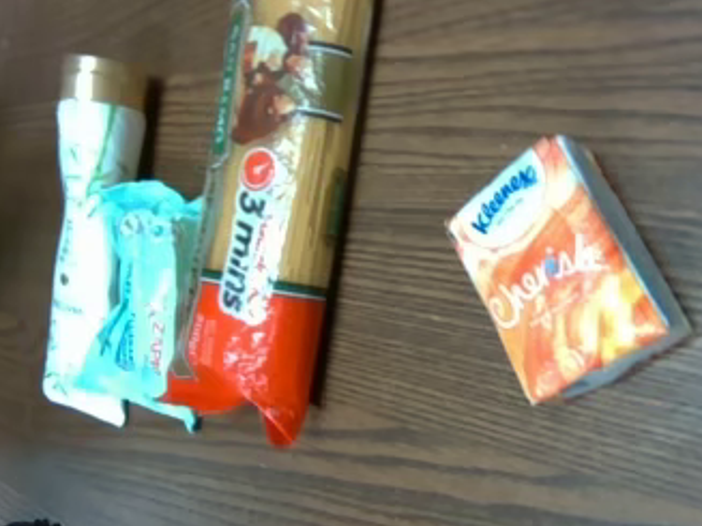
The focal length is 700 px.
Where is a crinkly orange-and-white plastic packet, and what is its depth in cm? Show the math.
Pixel: (578, 299)
Opposite edges: (500, 173), (618, 377)
Apparent span = √((618 - 500)² + (377 - 173)²) = 236 px
True span ≈ 7.8 cm
Depth = focal length × true span / apparent span = 700 × 7.8 / 236 = 23.1 cm
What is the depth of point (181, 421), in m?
0.380
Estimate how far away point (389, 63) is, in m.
0.308
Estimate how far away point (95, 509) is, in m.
0.427
